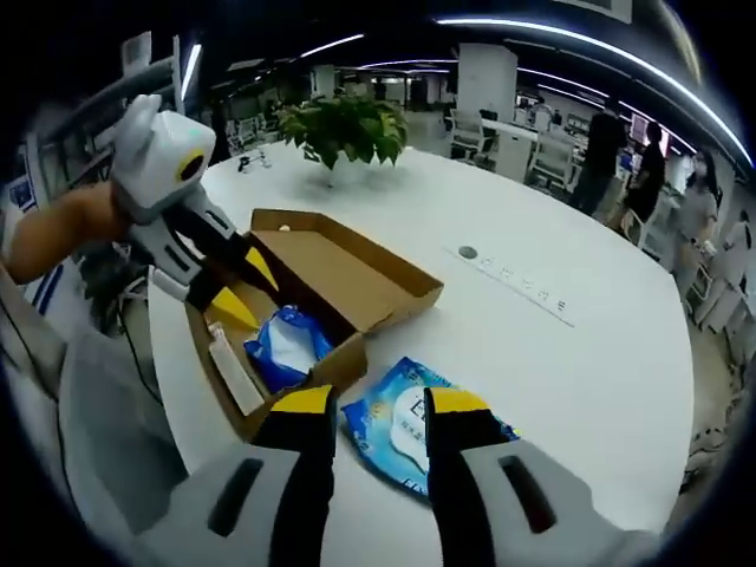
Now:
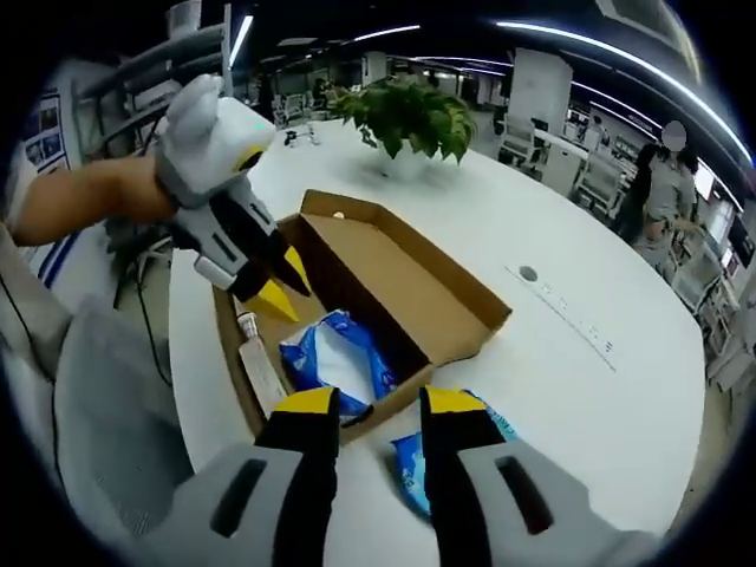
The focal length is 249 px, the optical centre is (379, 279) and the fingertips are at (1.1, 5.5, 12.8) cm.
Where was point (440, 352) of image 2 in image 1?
[368, 323]
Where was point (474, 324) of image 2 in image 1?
[406, 299]
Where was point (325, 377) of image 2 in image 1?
[279, 360]
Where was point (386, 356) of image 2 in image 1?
[328, 337]
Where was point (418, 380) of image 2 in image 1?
[350, 347]
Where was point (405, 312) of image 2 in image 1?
[339, 296]
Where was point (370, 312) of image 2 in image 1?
[312, 303]
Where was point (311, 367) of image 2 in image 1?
[267, 354]
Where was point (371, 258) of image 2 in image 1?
[312, 259]
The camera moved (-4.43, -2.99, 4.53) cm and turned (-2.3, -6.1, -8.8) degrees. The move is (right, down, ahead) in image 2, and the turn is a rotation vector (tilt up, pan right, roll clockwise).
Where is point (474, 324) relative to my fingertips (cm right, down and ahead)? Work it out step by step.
In image 1: (406, 299)
Lens distortion: too large to triangulate
Depth ≈ 30.0 cm
Right of the camera ≈ 12.2 cm
Down from the camera ≈ 5.8 cm
Offset = (right, down, depth) − fingertips = (12.2, 5.8, 30.0) − (1.1, 5.5, 12.8) = (11.1, 0.3, 17.2) cm
Is that point where the fingertips would close? no
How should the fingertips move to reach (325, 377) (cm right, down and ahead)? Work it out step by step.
In image 1: (279, 360)
Lens distortion: small
Without the rotation = (279, 360) rotated by (2.3, 6.1, 8.8) degrees = (300, 333)
Shift in y = 333 − 377 = -44 px
Pixels from centre = 333 − 279 = 54 px
Depth = (focal length × move down − pixels from centre × move ahead) / shift = (249 × (-2.99) − 54 × 4.53) / (-44) = (-744.51 − 244.62) / (-44) = -989.13 / (-44) = 22.5 cm
Right of the camera ≈ -5.2 cm
Down from the camera ≈ 9.5 cm
Offset = (right, down, depth) − fingertips = (-5.2, 9.5, 22.5) − (1.1, 5.5, 12.8) = (-6.3, 4.0, 9.7) cm
Is that point where the fingertips would close? no
